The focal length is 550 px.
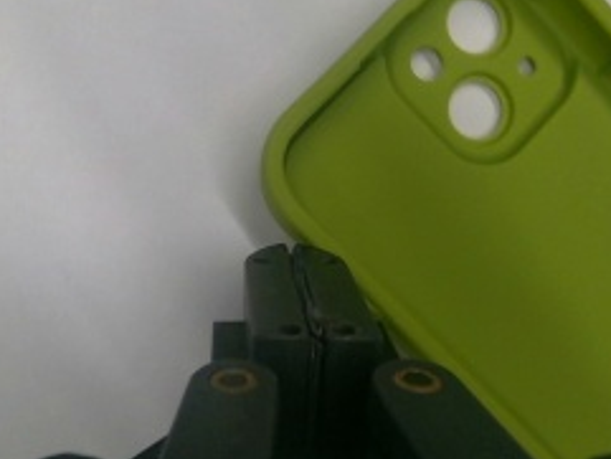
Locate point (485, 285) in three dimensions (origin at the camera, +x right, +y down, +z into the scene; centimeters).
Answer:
(3.9, 1.2, 12.5)

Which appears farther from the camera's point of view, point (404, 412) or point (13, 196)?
point (13, 196)

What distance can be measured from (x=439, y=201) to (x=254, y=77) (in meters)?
0.048

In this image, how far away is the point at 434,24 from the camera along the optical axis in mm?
124

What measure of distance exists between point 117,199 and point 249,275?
38 mm

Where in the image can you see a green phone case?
[543, 267]

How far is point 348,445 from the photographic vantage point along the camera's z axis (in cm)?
7.6

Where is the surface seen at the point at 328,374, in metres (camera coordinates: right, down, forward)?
(0.003, 0.020, 0.074)

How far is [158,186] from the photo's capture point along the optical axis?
0.364 ft

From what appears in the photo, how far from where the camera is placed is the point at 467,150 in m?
0.125

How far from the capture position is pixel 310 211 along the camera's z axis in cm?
11.7

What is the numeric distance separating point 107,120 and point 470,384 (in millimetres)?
93

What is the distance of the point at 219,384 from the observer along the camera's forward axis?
69 millimetres

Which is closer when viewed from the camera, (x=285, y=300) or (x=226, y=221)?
(x=285, y=300)

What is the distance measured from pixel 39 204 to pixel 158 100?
0.032 m

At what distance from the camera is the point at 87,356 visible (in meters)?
0.107

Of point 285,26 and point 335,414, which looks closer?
point 335,414

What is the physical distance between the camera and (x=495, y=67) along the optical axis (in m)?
0.127
